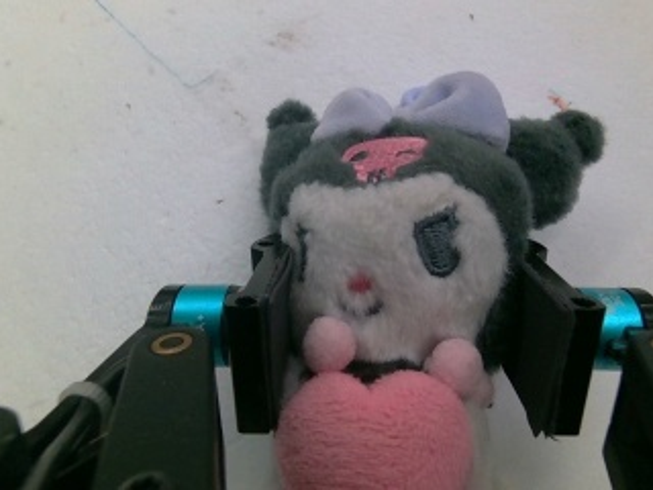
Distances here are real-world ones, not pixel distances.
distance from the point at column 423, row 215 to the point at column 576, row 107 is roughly 0.112 m
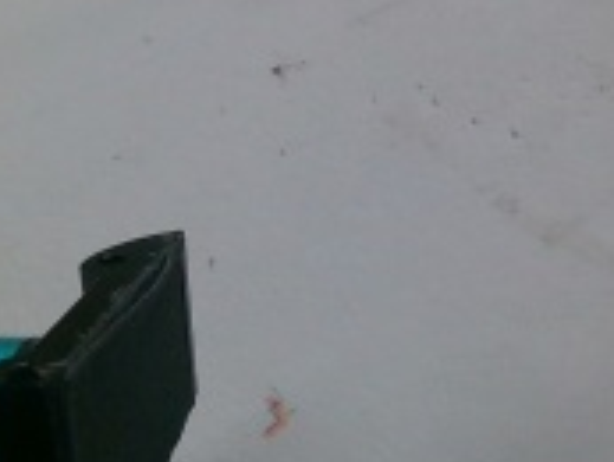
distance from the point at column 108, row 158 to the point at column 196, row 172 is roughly 0.032 m
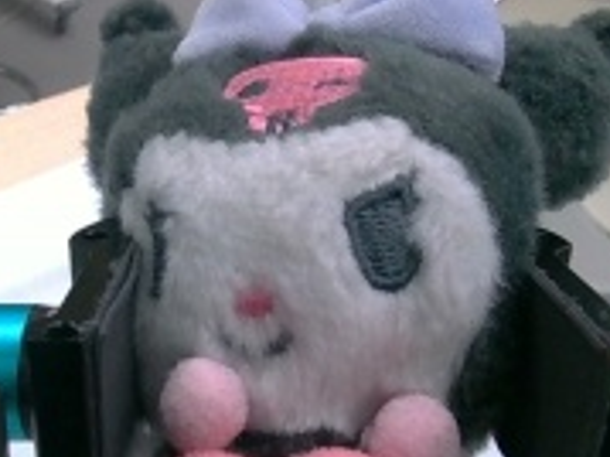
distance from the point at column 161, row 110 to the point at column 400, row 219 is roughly 0.032 m
